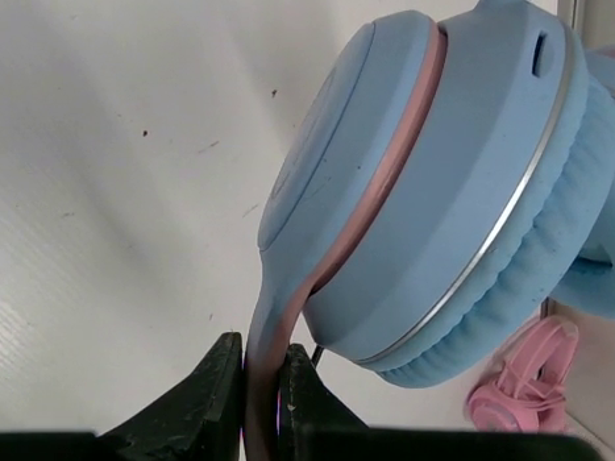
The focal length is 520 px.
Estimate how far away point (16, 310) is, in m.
0.35
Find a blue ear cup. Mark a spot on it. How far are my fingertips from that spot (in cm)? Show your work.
Where the fingertips would meet: pixel (263, 347), depth ~ 14.9 cm
Blue ear cup: pixel (490, 211), depth ~ 9.6 cm
Ahead = object depth - fingertip depth = 9.6 - 14.9 = -5.3 cm
Right of the fingertips ~ 4.4 cm
Down from the fingertips ~ -3.1 cm
Total distance = sqrt(ahead**2 + right**2 + down**2) = sqrt((-5.3)**2 + 4.4**2 + (-3.1)**2) = 7.6 cm
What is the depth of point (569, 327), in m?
0.76
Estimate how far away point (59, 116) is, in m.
0.29
